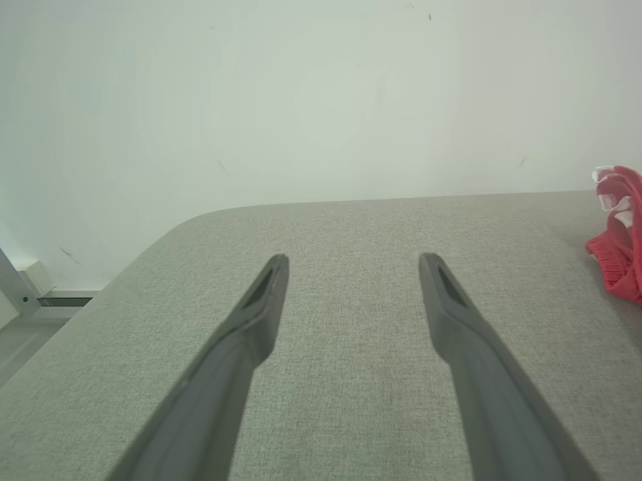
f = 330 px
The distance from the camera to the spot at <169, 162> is 70.7 centimeters.
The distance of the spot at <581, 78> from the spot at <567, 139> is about 10.3 centimeters.
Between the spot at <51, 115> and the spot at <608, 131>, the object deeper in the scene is the spot at <51, 115>.
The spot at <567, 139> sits 57.2 centimeters from the camera.
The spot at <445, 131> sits 60.1 centimeters from the camera.
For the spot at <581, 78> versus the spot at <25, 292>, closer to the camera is the spot at <581, 78>.
